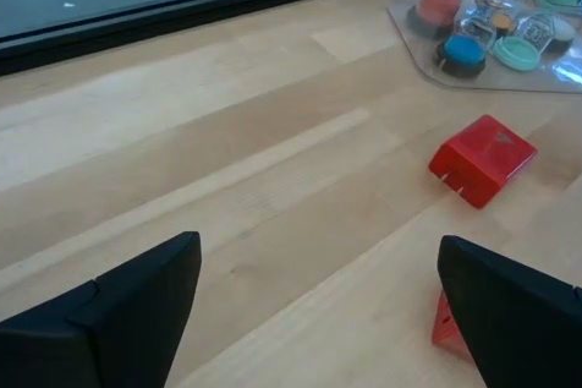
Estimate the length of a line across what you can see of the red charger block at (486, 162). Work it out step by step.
Actual span ≈ 4.4 cm
Endpoints: (457, 134), (506, 182)
Apparent span = √((506 - 457)² + (182 - 134)²) = 69 px
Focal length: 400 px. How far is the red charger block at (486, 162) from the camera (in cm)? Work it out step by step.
Depth = focal length · actual span / apparent span = 400 · 4.4 / 69 = 25.5 cm
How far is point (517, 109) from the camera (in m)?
0.342
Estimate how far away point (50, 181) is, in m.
0.228
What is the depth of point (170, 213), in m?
0.228
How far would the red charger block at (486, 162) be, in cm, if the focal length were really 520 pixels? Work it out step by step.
Depth = focal length · actual span / apparent span = 520 · 4.4 / 69 = 33.2 cm
